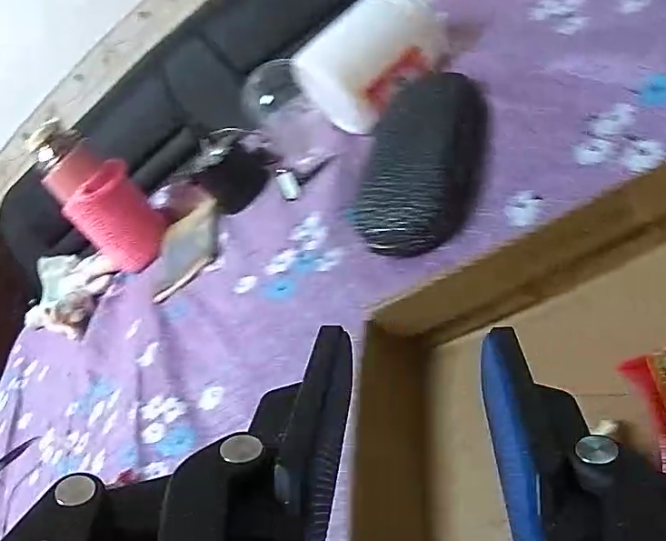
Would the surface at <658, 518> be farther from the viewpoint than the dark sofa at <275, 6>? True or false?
false

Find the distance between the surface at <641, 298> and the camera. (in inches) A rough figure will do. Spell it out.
eight inches

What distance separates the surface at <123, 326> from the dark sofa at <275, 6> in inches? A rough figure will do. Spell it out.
forty-two inches

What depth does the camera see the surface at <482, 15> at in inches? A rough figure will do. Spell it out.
eighteen inches

